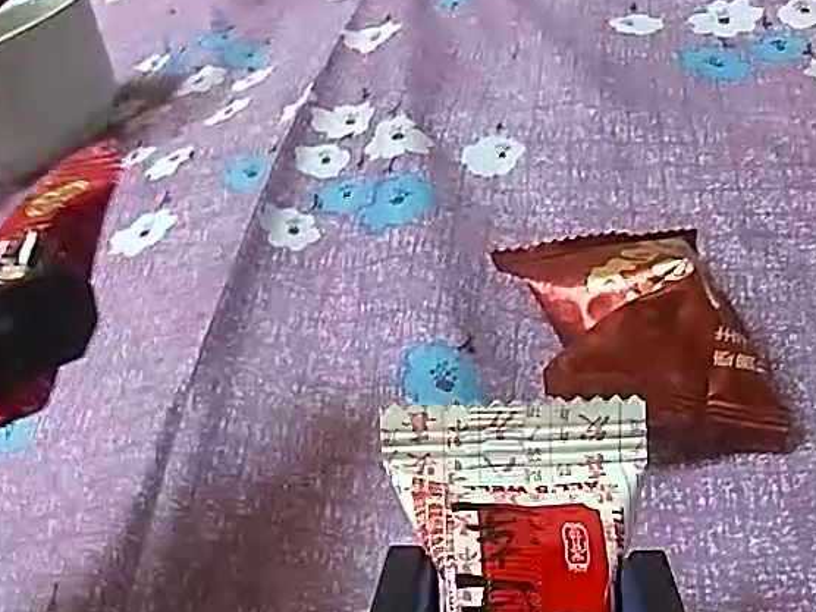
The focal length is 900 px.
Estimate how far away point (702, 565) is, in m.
0.176
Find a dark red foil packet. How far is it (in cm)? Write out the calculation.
Position in the image: (646, 325)
Edges: (545, 389), (735, 314)
Apparent span = sqrt((735 - 545)^2 + (389 - 314)^2) = 204 px
Real span ≈ 4.4 cm
Distance = focal length * real span / apparent span = 900 * 4.4 / 204 = 19.4 cm
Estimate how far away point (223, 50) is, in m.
0.402
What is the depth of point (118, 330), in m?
0.265
